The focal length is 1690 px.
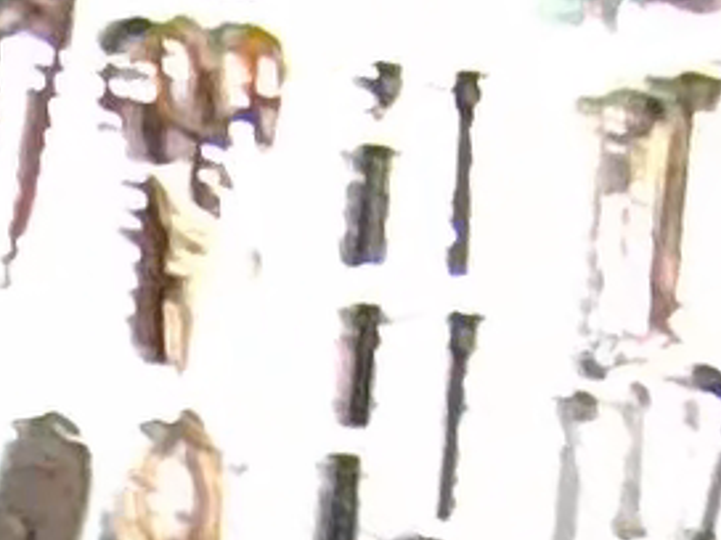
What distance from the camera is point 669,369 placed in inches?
42.39

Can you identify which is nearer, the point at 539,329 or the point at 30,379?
the point at 30,379

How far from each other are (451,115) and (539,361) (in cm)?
17.2

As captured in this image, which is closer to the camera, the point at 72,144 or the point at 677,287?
the point at 72,144

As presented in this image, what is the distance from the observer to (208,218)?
0.942 m

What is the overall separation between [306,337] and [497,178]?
0.499ft

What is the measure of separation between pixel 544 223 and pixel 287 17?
21.6 centimetres

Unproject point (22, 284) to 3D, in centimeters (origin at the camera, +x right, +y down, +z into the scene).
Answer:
(-19.2, 0.9, 95.0)

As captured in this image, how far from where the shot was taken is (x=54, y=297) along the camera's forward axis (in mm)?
963

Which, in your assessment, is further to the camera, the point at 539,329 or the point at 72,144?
the point at 539,329

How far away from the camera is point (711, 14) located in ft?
3.437

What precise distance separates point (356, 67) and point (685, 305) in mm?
256

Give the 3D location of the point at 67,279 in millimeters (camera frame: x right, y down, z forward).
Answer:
(-169, 6, 968)

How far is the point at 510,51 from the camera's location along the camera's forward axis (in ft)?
3.394

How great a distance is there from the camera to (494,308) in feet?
3.420

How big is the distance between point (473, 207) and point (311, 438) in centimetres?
17.0

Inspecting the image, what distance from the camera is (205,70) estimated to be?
922 millimetres

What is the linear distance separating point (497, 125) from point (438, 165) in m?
0.050

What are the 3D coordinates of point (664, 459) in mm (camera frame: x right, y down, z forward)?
(193, 121, 1117)

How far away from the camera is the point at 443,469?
40.25 inches

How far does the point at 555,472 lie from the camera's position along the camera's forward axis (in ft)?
3.591
